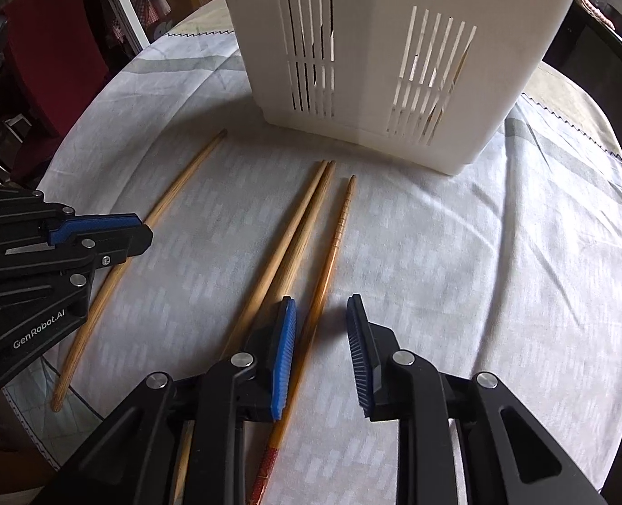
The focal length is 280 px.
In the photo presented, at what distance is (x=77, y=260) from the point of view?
0.09m

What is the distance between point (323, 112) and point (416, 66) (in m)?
0.06

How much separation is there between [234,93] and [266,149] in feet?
0.22

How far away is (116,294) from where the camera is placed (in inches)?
5.49

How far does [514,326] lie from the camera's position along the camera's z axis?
0.12 metres

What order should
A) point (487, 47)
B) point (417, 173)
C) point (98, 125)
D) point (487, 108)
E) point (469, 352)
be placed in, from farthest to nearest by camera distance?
point (98, 125) > point (417, 173) > point (469, 352) > point (487, 108) > point (487, 47)

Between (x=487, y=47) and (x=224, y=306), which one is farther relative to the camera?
(x=224, y=306)

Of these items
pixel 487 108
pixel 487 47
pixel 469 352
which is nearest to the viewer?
pixel 487 47

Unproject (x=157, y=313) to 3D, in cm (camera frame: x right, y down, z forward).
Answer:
(-8.5, 3.4, 13.5)

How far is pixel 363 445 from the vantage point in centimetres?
10.9

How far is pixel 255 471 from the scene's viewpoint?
107 millimetres

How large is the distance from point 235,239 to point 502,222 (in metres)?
0.15

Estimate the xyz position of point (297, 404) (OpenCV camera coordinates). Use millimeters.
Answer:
(-6, 72, 118)

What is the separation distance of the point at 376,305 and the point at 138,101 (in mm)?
260

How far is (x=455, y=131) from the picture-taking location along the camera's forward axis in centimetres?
11.3

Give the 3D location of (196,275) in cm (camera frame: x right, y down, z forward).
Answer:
(-6.1, 1.3, 14.0)

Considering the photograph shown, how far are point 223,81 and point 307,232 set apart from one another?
6.07 inches

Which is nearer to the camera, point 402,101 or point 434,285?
point 402,101

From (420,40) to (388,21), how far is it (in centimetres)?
1.4

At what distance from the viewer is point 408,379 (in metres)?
0.07

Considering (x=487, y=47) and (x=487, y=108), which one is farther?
(x=487, y=108)

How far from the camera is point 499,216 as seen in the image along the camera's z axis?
5.49 inches

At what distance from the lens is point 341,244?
0.14m
